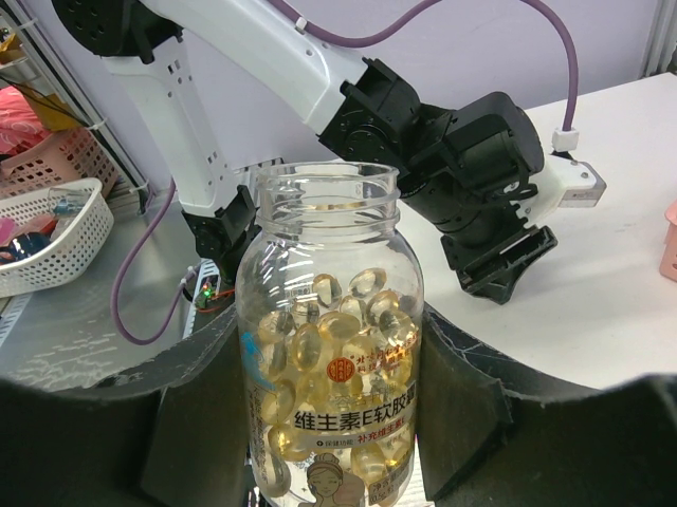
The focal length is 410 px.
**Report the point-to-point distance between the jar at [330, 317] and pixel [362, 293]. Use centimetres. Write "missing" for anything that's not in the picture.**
0.9 centimetres

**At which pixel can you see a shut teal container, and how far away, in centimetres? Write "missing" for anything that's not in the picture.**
missing

